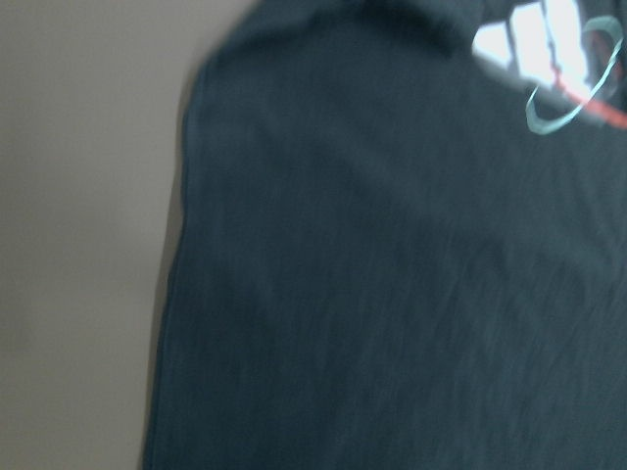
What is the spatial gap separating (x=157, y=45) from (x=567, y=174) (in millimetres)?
333

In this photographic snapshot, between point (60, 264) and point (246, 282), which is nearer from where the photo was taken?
point (60, 264)

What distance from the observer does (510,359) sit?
1.113 feet

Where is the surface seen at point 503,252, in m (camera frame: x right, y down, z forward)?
(0.142, 0.011, 0.342)

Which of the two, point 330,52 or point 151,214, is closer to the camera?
point 151,214

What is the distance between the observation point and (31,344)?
21.3 centimetres

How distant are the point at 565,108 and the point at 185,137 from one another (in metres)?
0.321

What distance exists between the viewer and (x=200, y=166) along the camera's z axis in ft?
0.814

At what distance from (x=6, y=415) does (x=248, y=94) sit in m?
0.201

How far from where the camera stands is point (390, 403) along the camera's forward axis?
0.294 metres

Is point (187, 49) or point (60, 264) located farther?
point (187, 49)

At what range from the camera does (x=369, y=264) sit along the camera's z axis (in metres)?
0.291

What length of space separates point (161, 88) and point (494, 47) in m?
0.255

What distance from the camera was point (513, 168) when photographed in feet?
1.165

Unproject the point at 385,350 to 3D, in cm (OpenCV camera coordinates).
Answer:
(4.6, 7.2, 29.3)

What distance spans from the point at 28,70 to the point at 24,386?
149mm

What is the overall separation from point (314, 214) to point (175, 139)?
3.54 inches

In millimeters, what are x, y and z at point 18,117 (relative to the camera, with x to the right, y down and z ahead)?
(-139, -57, 213)

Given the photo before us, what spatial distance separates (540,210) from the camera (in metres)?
0.366

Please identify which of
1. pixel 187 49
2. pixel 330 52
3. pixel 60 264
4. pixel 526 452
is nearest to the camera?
pixel 60 264

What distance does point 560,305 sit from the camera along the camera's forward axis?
365 millimetres

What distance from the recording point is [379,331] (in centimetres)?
29.2

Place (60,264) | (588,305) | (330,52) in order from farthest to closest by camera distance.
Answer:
(588,305) > (330,52) > (60,264)
